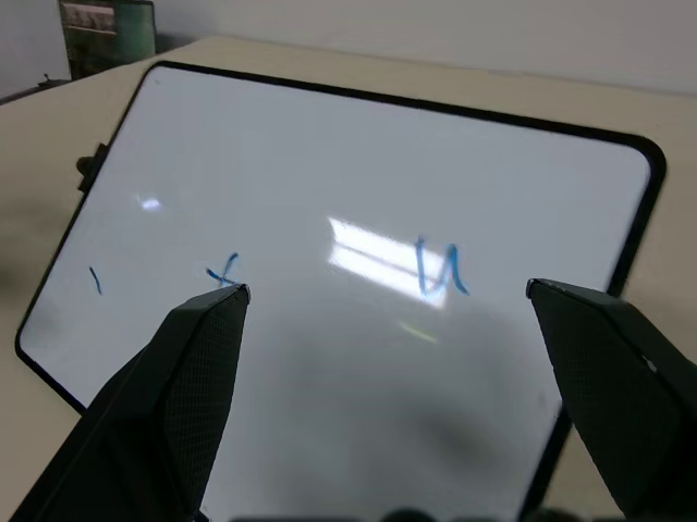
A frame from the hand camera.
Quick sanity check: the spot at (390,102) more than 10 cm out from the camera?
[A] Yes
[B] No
[A] Yes
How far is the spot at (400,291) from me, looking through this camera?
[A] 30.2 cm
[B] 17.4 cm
[B] 17.4 cm
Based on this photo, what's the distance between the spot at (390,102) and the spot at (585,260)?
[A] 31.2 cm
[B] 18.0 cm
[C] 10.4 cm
[C] 10.4 cm
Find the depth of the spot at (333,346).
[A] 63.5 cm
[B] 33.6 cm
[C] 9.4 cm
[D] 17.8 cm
[D] 17.8 cm
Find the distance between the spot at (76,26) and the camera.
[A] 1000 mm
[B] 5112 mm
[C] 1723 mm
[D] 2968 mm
[A] 1000 mm
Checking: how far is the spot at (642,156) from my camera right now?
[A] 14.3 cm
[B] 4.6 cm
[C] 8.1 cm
[A] 14.3 cm
